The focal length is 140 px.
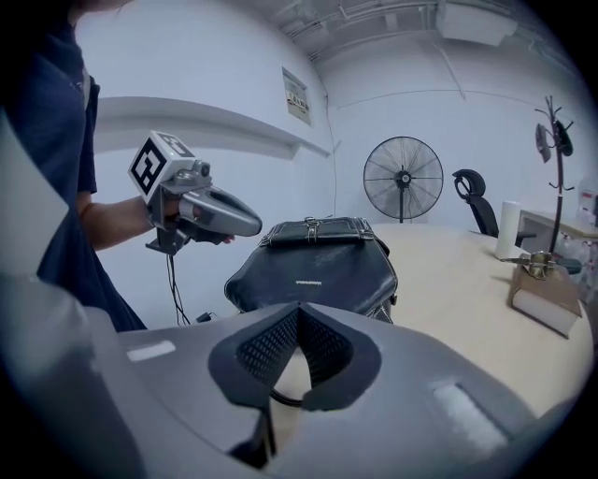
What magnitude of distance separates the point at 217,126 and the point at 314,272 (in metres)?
0.946

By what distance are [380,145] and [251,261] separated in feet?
4.877

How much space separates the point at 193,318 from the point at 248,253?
1.610 feet

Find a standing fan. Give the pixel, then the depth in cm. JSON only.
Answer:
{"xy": [404, 177], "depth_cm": 109.4}

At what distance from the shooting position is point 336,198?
162.7 centimetres

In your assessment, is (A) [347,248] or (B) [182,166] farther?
(A) [347,248]

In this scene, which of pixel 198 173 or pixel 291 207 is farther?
pixel 291 207

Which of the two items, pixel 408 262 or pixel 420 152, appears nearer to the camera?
pixel 408 262

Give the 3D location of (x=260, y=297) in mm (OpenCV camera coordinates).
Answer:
(-51, 77, 162)

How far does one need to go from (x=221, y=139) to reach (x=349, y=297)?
96.0cm

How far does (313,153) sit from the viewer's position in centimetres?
133.5

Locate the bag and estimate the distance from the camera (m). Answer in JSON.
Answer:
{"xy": [313, 268], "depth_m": 0.208}

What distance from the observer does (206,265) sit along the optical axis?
65.3cm

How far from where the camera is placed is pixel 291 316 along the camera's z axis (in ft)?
0.303

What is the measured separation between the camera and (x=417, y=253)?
0.383 m

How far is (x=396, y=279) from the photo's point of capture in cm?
16.0

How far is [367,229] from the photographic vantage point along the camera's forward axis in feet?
0.940

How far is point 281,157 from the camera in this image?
1.066 meters

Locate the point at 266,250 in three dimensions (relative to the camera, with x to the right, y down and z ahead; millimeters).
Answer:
(-66, 29, 266)
